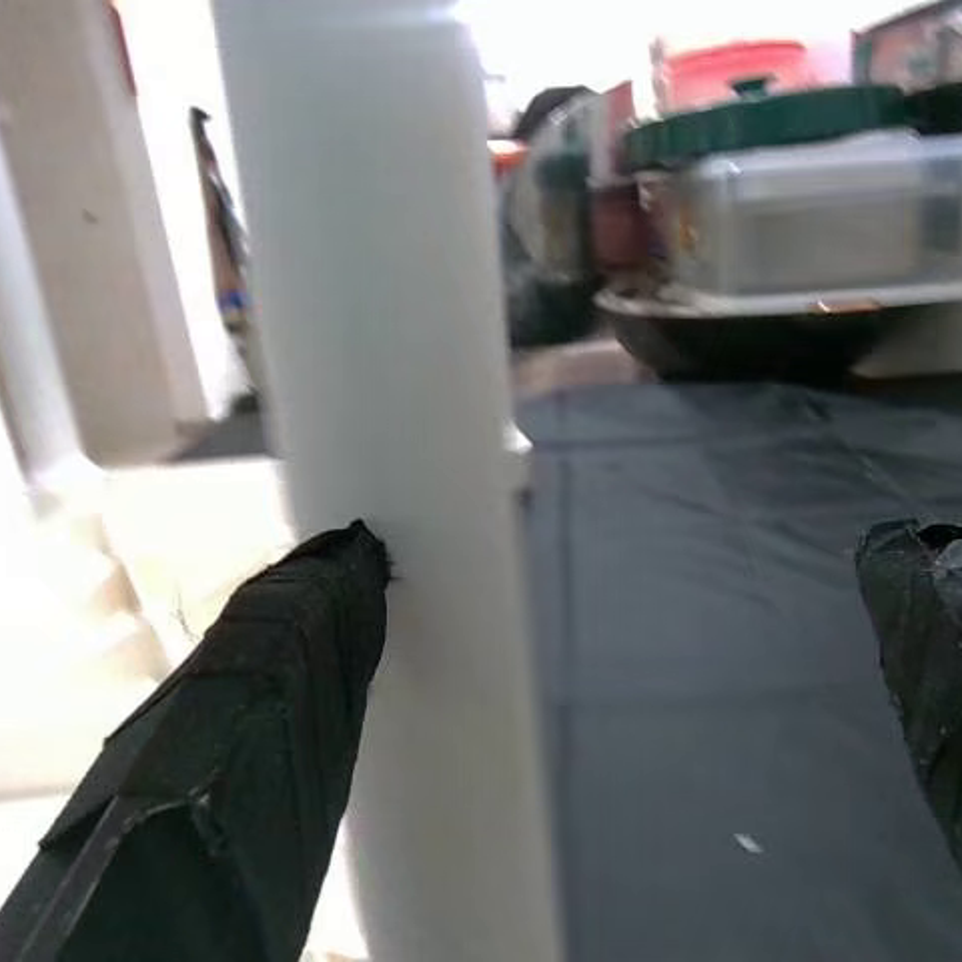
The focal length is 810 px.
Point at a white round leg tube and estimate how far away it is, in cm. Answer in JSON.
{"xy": [357, 105], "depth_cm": 9.0}
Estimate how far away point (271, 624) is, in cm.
7.6
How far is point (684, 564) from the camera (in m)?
0.454
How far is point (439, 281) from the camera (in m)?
0.098
